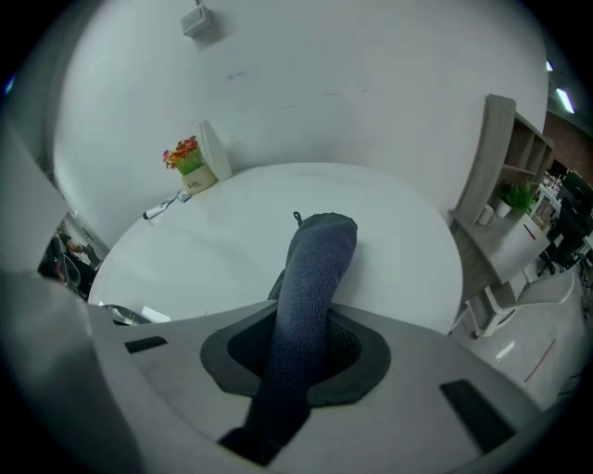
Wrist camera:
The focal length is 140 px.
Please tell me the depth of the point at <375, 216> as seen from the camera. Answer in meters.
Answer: About 0.181 meters from the camera.
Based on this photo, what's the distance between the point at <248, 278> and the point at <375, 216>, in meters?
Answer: About 0.183 meters apart.
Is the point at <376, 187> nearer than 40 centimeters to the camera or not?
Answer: Yes
